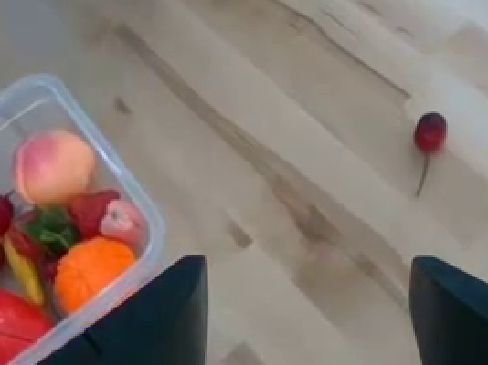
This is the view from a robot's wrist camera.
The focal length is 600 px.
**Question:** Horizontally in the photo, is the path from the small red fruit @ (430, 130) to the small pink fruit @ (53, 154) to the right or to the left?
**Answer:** left

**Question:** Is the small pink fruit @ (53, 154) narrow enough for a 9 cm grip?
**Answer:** yes

